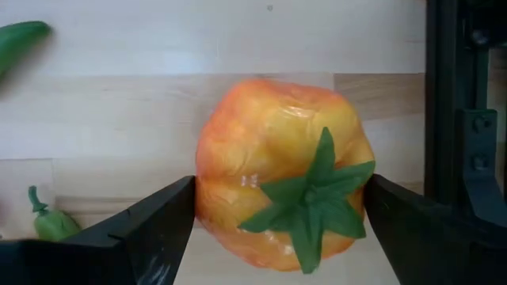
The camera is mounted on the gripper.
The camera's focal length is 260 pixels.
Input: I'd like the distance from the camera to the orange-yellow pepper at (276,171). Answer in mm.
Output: 93 mm.
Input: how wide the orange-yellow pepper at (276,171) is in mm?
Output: 65 mm.
